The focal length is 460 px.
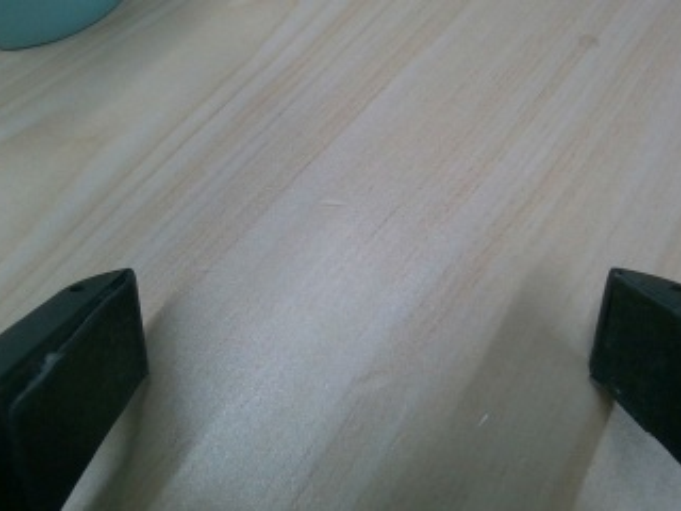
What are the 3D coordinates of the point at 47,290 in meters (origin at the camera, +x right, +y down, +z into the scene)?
(-0.067, 0.008, 0.102)

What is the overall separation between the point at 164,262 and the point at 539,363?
0.086m

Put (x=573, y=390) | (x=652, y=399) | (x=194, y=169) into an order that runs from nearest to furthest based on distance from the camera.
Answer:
1. (x=652, y=399)
2. (x=573, y=390)
3. (x=194, y=169)

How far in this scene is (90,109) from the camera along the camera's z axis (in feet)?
0.416

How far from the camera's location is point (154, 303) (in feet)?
0.335

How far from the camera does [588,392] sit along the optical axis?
0.097 m

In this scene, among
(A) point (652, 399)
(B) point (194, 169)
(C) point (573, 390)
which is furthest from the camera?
(B) point (194, 169)

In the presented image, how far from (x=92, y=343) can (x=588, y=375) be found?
95 millimetres

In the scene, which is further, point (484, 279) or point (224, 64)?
point (224, 64)

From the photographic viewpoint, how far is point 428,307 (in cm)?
10.4

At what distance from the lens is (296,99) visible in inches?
5.17

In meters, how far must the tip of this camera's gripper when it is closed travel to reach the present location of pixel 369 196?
0.023

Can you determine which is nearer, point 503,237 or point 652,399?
point 652,399

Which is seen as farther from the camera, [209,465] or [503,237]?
[503,237]

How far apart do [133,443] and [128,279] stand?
0.115ft

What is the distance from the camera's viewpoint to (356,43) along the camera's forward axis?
14.2 centimetres

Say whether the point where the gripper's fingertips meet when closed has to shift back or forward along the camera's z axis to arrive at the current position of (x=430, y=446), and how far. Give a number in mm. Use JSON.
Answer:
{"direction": "back", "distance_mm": 22}

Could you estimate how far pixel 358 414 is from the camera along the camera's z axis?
0.094 metres

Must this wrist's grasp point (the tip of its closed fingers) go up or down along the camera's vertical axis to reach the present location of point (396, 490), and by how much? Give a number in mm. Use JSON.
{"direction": "down", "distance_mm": 37}

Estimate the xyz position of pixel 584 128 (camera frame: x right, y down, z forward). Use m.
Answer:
(0.067, -0.035, 0.130)

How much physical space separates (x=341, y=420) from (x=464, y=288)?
41mm

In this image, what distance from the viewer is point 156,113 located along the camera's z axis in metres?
0.127

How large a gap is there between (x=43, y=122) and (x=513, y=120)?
5.15 inches

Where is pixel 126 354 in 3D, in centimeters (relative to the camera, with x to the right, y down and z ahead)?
(-3.7, 1.7, 7.7)

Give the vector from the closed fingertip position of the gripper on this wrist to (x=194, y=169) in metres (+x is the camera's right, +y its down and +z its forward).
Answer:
(-0.043, -0.030, 0.005)

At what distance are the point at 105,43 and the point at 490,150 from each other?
0.120 m

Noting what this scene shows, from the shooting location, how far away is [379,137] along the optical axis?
12.6 cm
